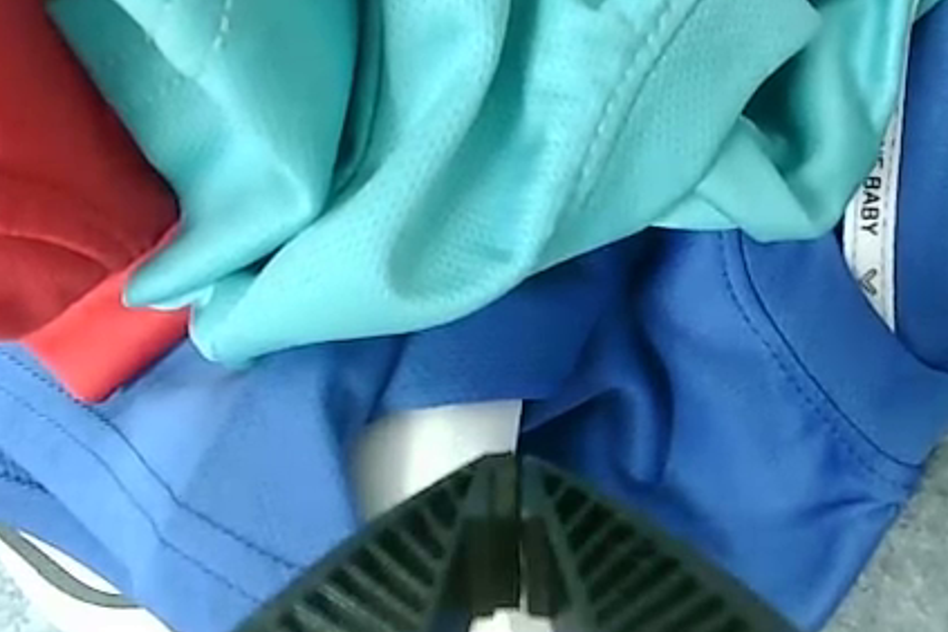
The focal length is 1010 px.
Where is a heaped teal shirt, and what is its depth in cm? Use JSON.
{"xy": [433, 32], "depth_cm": 13.9}
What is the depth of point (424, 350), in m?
0.164
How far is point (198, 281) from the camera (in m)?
0.159
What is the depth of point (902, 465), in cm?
20.1
